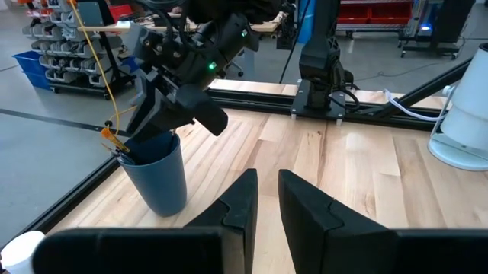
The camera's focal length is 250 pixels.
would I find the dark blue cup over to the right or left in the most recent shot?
Left.
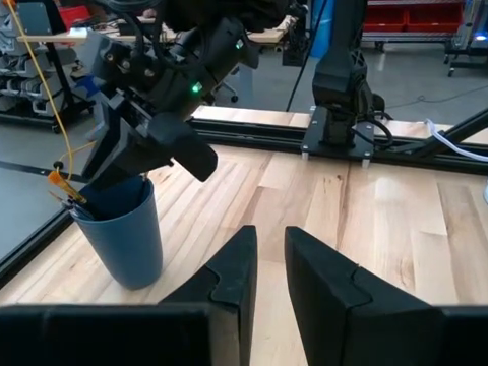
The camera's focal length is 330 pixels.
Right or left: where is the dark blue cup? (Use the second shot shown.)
Left.
